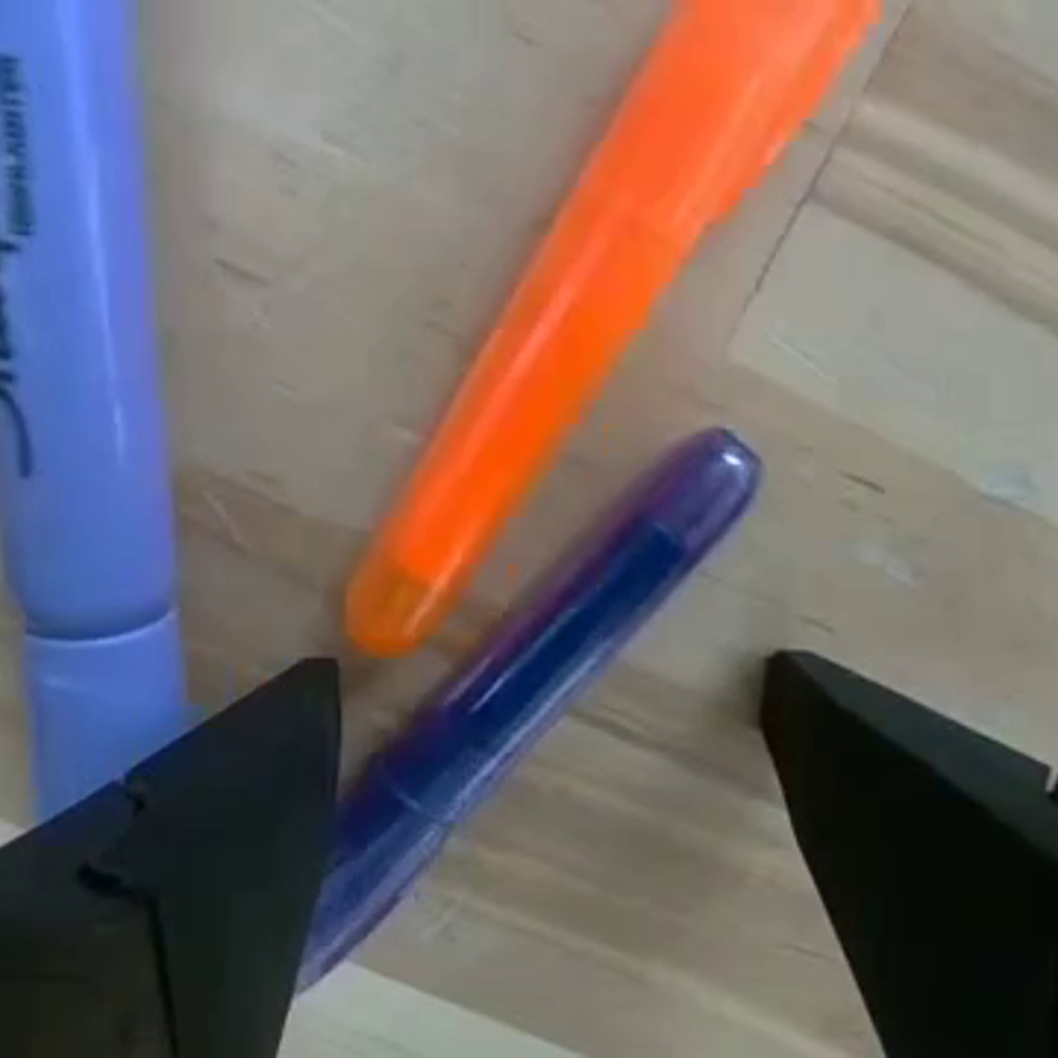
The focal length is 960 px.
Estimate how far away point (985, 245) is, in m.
0.09
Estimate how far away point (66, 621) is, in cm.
9.1
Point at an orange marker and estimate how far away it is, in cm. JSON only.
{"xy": [624, 295], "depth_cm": 8.8}
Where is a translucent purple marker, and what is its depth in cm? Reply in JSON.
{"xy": [536, 677], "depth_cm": 10.2}
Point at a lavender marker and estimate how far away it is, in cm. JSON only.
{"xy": [36, 354], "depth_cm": 8.2}
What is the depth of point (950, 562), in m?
0.10
